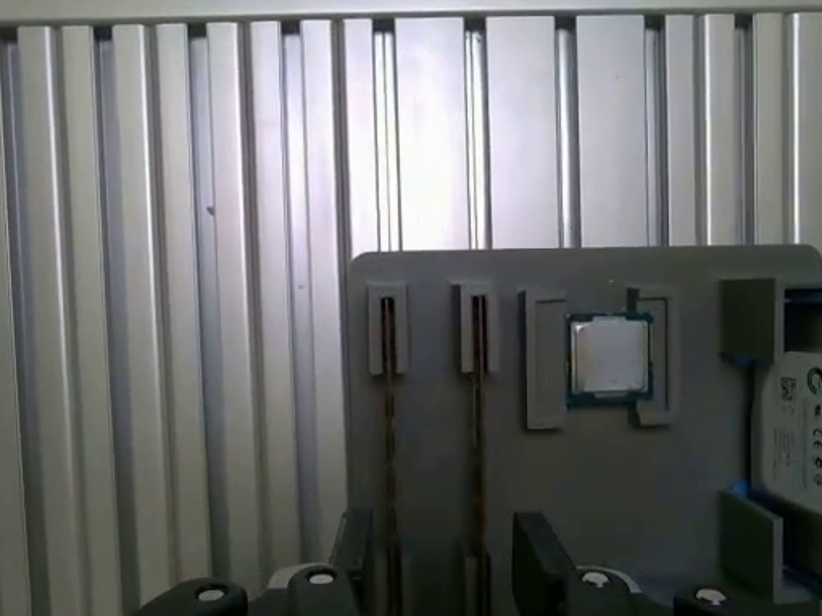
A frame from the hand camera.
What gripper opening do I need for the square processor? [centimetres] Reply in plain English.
About 3.4 centimeters across.
